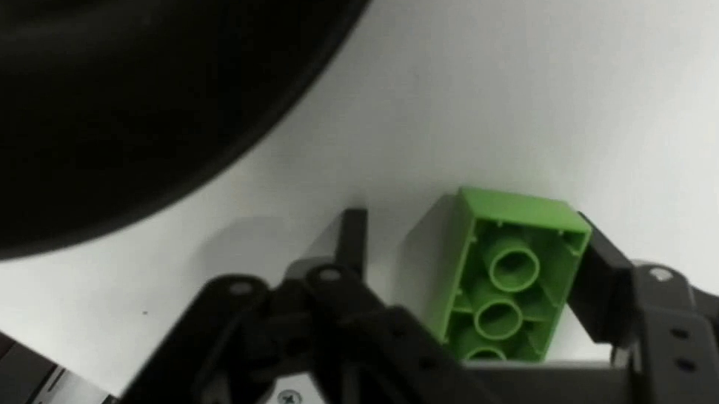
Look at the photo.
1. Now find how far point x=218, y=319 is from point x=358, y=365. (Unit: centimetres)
about 2.8 centimetres
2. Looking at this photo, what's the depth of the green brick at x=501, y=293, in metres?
about 0.152 metres
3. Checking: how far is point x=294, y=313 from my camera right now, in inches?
about 4.6 inches
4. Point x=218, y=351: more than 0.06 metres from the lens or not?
yep
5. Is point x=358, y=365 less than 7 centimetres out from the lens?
nope
